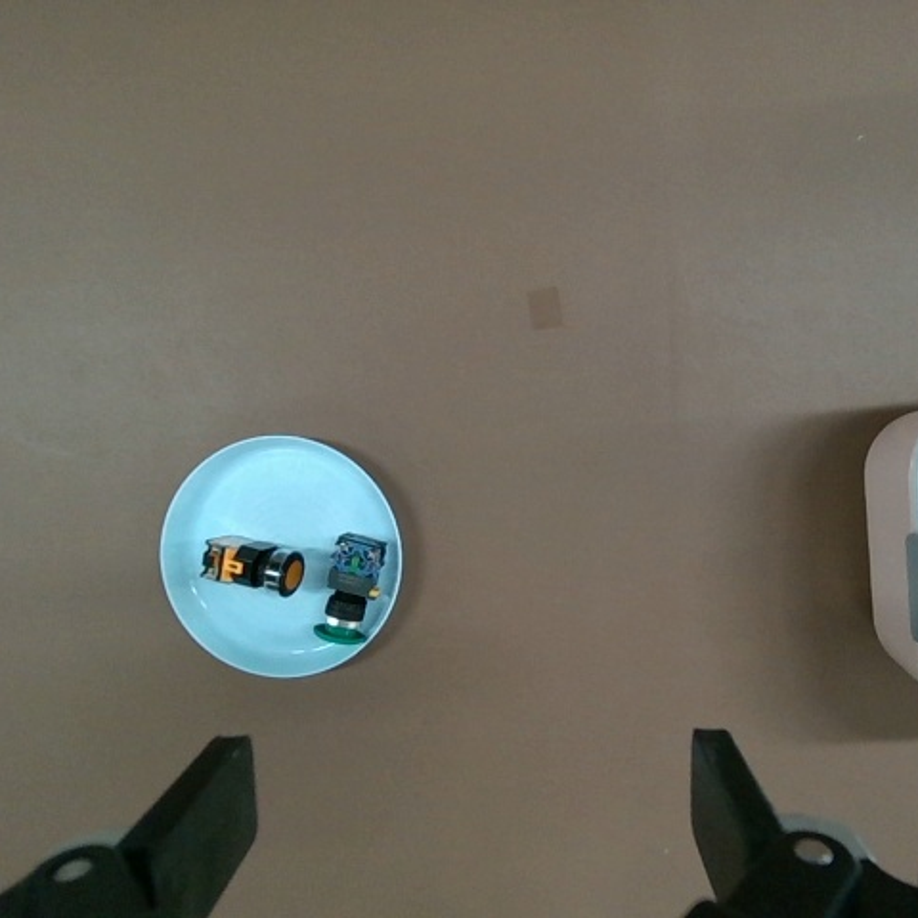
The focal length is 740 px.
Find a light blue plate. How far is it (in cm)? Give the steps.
Position in the image: (295, 492)
Opposite edges: (161, 556), (400, 556)
Size in the image = 400 - 161 = 239 px
Real size ≈ 18.2 cm
Distance = focal length × real size / size in the image = 740 × 18.2 / 239 = 56.4 cm
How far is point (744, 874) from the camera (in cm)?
10.9
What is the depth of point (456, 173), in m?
0.557
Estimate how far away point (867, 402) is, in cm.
55.7
